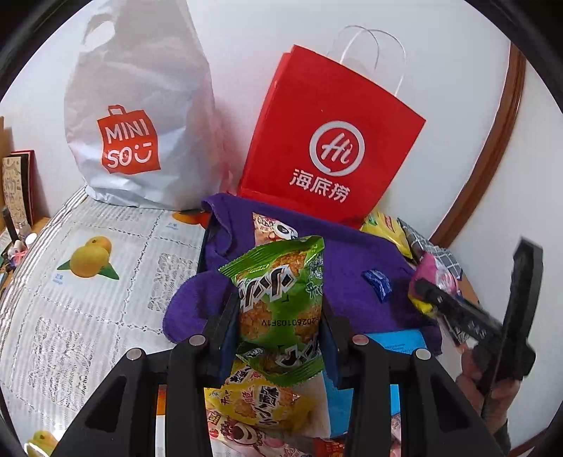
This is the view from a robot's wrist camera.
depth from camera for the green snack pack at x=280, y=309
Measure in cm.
I'd estimate 8.7 cm.

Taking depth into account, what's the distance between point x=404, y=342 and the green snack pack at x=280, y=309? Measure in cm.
It comes to 17.2 cm.

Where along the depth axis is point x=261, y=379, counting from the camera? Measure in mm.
Maybe 130 mm.

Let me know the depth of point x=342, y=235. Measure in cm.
Somewhere near 36.5 cm.

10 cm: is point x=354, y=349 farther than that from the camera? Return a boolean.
False

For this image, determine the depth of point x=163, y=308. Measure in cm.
Point x=163, y=308 sits about 18.3 cm away.

